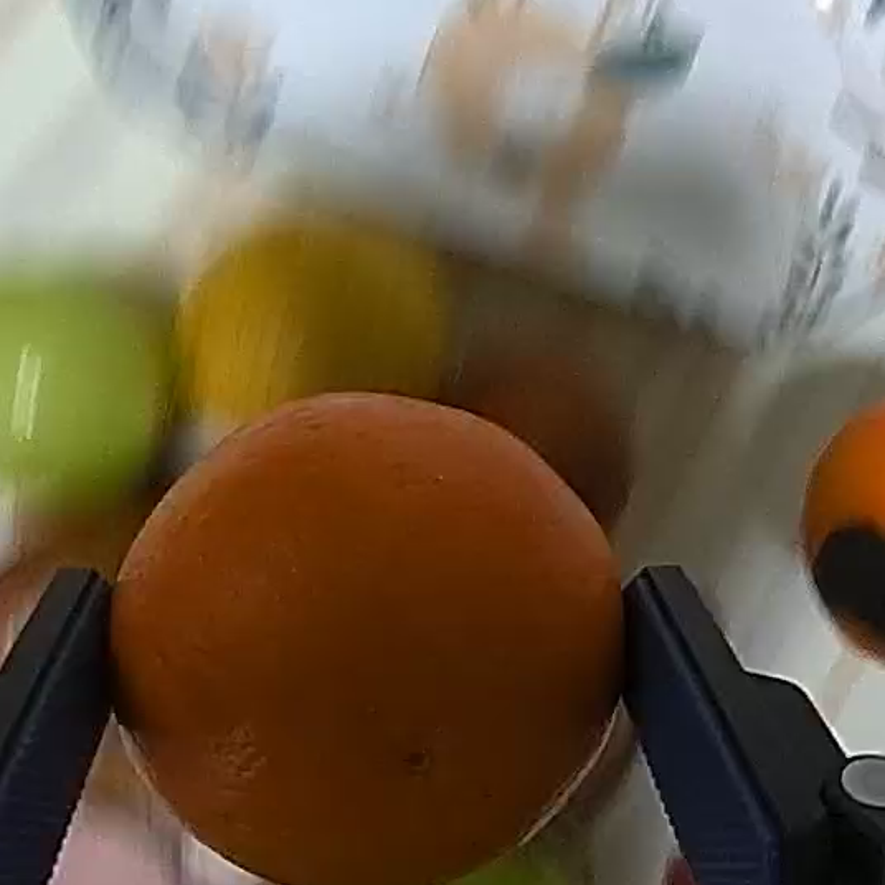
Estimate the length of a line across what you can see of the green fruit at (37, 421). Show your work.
True size ~ 4.6 cm
Edge pixels: (37, 273), (37, 502)
Size in pixels = 502 - 273 = 229 px
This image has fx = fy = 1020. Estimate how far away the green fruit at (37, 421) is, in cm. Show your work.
Distance from the camera = focal length * true size / size in pixels = 1020 * 4.6 / 229 = 20.5 cm
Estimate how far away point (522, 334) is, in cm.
26.5
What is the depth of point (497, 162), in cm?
26.3
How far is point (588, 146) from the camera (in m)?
0.27
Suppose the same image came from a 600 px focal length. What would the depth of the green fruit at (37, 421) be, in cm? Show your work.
Distance from the camera = focal length * true size / size in pixels = 600 * 4.6 / 229 = 12.1 cm
